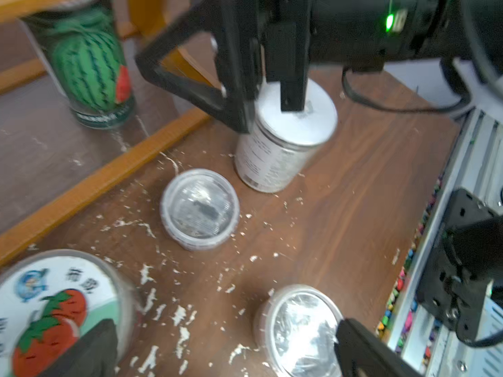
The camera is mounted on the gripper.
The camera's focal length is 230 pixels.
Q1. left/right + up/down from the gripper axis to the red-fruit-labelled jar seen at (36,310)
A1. Aligning the claw with the red-fruit-labelled jar seen at (36,310) in the end effector's frame takes 11 cm to the left and 3 cm down.

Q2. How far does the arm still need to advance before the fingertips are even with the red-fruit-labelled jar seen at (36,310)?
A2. 3 cm forward.

